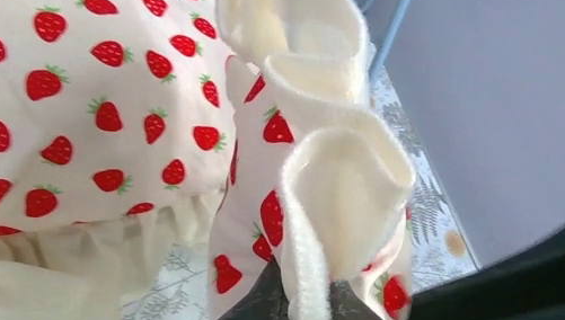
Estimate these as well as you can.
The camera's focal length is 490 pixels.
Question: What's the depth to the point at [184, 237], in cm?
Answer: Depth: 34.9 cm.

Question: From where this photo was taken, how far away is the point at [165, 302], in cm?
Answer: It's about 43.4 cm away.

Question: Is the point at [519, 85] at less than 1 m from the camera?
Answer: yes

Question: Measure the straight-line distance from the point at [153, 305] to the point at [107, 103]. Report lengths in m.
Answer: It's about 0.224 m.

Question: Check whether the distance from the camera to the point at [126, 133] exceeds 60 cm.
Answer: no

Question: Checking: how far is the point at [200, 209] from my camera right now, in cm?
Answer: 34.2 cm.

